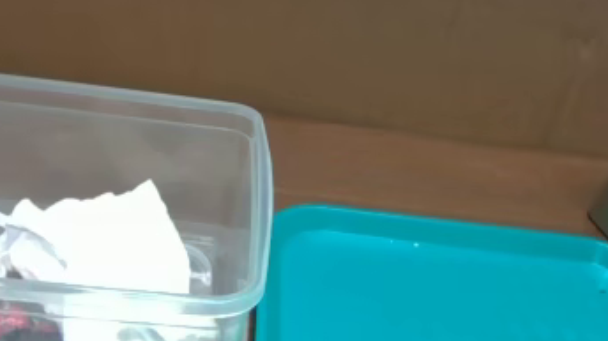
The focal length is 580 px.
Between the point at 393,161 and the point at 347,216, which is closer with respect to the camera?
the point at 347,216

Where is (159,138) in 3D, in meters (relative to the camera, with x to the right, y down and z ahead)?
(-0.091, -0.020, 0.358)

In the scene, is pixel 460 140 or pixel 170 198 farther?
pixel 460 140

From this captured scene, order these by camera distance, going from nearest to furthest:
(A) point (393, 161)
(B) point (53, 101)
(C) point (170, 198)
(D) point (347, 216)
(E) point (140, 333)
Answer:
(E) point (140, 333)
(B) point (53, 101)
(C) point (170, 198)
(D) point (347, 216)
(A) point (393, 161)

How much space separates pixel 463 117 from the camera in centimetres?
63.9

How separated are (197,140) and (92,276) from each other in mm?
112

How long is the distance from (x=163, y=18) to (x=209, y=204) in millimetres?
270

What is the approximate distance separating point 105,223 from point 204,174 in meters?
0.08

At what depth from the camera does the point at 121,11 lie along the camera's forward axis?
0.58m

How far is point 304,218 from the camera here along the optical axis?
432 mm

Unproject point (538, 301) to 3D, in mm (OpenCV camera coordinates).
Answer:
(162, 91, 404)

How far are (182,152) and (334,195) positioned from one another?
16.8cm

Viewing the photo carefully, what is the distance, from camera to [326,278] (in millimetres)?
387

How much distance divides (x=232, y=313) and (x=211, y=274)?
164 mm

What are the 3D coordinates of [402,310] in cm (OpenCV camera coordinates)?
(6.3, 9.0, 37.2)

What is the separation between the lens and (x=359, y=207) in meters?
0.48

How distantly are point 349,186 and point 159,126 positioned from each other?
0.679 ft

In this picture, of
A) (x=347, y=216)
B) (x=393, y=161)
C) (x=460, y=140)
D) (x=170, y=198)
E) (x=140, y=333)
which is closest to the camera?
(x=140, y=333)

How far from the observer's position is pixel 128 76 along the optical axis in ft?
2.00

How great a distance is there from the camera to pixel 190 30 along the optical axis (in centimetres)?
58.6

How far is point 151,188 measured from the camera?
36.3 cm

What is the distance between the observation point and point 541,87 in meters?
0.62

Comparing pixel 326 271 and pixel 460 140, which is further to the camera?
pixel 460 140
